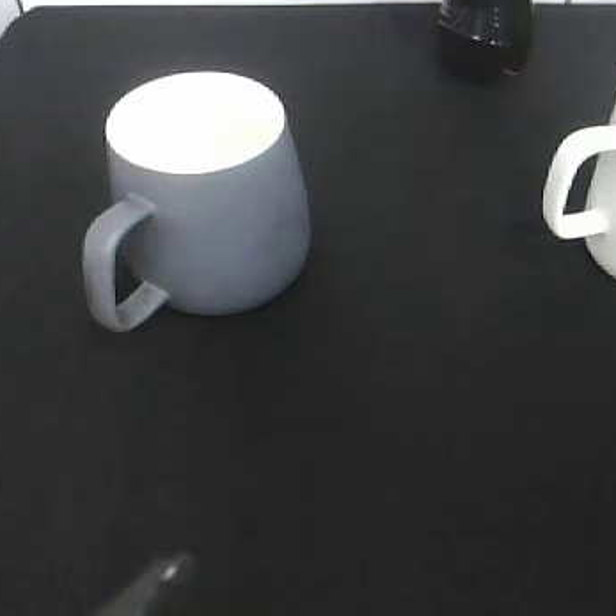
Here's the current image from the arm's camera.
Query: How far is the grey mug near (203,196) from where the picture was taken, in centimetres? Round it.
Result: Around 36 cm
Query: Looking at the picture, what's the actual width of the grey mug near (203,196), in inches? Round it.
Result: Around 4 in
